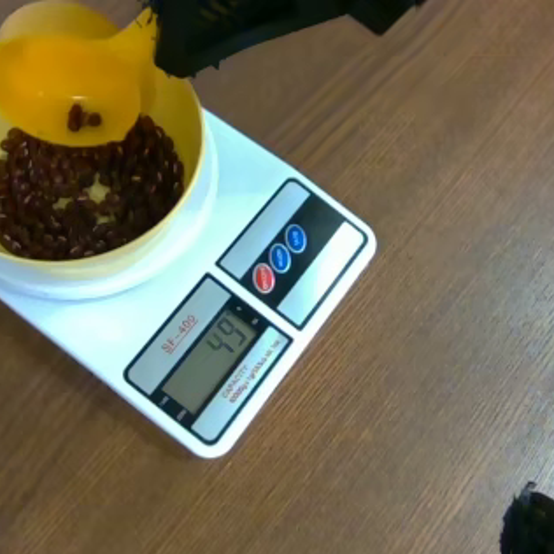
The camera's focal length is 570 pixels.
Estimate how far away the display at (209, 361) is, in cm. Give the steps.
Actual span ≈ 5.1 cm
Opposite edges: (178, 403), (240, 320)
Span in pixels = sqrt((240 - 178)^2 + (403 - 320)^2) = 104 px
Distance from the camera = focal length * actual span / span in pixels = 570 * 5.1 / 104 = 28.0 cm
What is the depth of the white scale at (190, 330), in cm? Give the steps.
Actual span ≈ 15.1 cm
Opposite edges: (72, 356), (240, 136)
Span in pixels = sqrt((240 - 72)^2 + (356 - 136)^2) = 277 px
Distance from the camera = focal length * actual span / span in pixels = 570 * 15.1 / 277 = 31.1 cm
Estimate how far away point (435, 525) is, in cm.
28.1
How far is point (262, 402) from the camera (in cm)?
28.1
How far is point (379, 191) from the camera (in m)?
0.340
